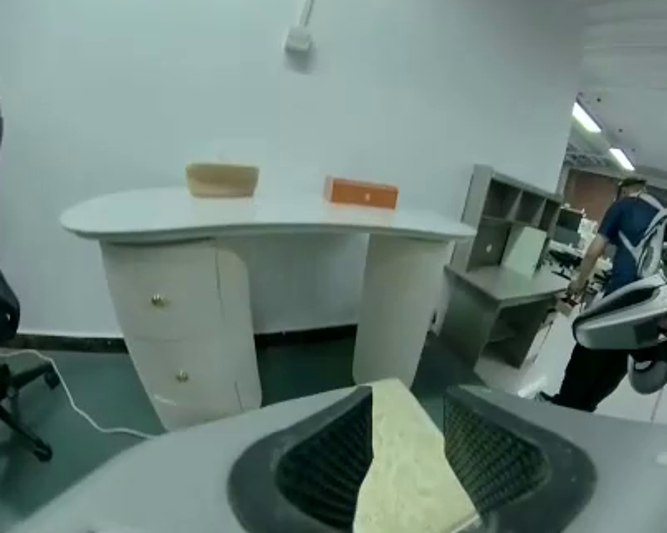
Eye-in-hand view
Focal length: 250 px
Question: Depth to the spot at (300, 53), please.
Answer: It's about 829 mm away.

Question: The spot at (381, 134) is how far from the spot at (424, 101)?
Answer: About 279 mm.

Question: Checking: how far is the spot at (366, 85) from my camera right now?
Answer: 926 mm or so.

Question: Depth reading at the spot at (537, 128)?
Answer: The spot at (537, 128) sits about 1170 mm away.

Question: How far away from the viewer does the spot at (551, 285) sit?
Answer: Depth: 1197 mm.

